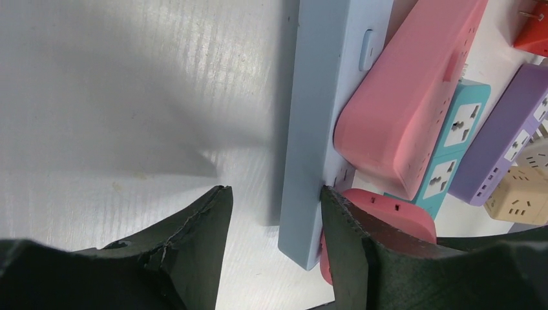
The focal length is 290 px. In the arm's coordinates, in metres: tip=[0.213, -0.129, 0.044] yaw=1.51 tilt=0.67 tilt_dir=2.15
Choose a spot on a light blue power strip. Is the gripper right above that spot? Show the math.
Light blue power strip: pixel (323, 129)
Where the gripper would land: (251, 163)
Gap right in the image: about 0.025 m
Gap up in the image: about 0.027 m
Image right, in the arm's axes = (cos(yaw), sin(yaw)) = (cos(1.51), sin(1.51)) = (0.061, 0.998)
Image up, in the arm's axes = (-sin(yaw), cos(yaw)) = (-0.998, 0.061)
Move = gap right * image right + gap up * image up = 0.025 * (0.061, 0.998) + 0.027 * (-0.998, 0.061) = (-0.025, 0.027) m
Goal = tip + move = (0.213, -0.129) + (-0.025, 0.027) = (0.188, -0.102) m
Length of the move = sqrt((-0.025)^2 + 0.027^2) = 0.037 m
Lined up (within 0.02 m)? 0.037 >= 0.02, so no
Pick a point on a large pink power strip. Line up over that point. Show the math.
Large pink power strip: pixel (413, 97)
Where the gripper would land: (251, 163)
Gap right in the image: about 0.056 m
Gap up in the image: about 0.045 m
Image right, in the arm's axes = (cos(yaw), sin(yaw)) = (cos(1.51), sin(1.51)) = (0.061, 0.998)
Image up, in the arm's axes = (-sin(yaw), cos(yaw)) = (-0.998, 0.061)
Move = gap right * image right + gap up * image up = 0.056 * (0.061, 0.998) + 0.045 * (-0.998, 0.061) = (-0.041, 0.059) m
Goal = tip + move = (0.213, -0.129) + (-0.041, 0.059) = (0.172, -0.070) m
Length of the move = sqrt((-0.041)^2 + 0.059^2) = 0.072 m
Lined up before the move (within 0.02 m)? 0.072 >= 0.02, so no
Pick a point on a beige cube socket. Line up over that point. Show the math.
Beige cube socket: pixel (523, 200)
Where the gripper would land: (251, 163)
Gap right in the image: about 0.335 m
Gap up in the image: about -0.135 m
Image right, in the arm's axes = (cos(yaw), sin(yaw)) = (cos(1.51), sin(1.51)) = (0.061, 0.998)
Image up, in the arm's axes = (-sin(yaw), cos(yaw)) = (-0.998, 0.061)
Move = gap right * image right + gap up * image up = 0.335 * (0.061, 0.998) + (-0.135) * (-0.998, 0.061) = (0.155, 0.326) m
Goal = tip + move = (0.213, -0.129) + (0.155, 0.326) = (0.368, 0.197) m
Length of the move = sqrt(0.155^2 + 0.326^2) = 0.361 m
Lined up before the move (within 0.02 m)? 0.361 >= 0.02, so no
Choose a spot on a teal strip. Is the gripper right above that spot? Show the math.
Teal strip: pixel (459, 148)
Where the gripper would land: (251, 163)
Gap right in the image: about 0.174 m
Gap up in the image: about -0.026 m (measured in the arm's xy plane; from this camera angle, the point appears above the landing spot)
Image right, in the arm's axes = (cos(yaw), sin(yaw)) = (cos(1.51), sin(1.51)) = (0.061, 0.998)
Image up, in the arm's axes = (-sin(yaw), cos(yaw)) = (-0.998, 0.061)
Move = gap right * image right + gap up * image up = 0.174 * (0.061, 0.998) + (-0.026) * (-0.998, 0.061) = (0.037, 0.172) m
Goal = tip + move = (0.213, -0.129) + (0.037, 0.172) = (0.250, 0.043) m
Length of the move = sqrt(0.037^2 + 0.172^2) = 0.176 m
Lined up (within 0.02 m)? 0.176 >= 0.02, so no
